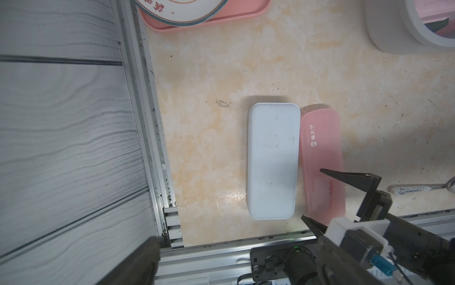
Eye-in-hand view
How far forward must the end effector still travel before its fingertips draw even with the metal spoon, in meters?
approximately 0.20 m
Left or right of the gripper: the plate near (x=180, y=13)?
left
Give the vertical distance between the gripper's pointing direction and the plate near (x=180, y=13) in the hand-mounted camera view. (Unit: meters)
0.16 m up
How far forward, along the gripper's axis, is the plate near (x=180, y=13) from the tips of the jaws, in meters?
approximately 0.26 m
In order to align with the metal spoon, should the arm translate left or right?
right
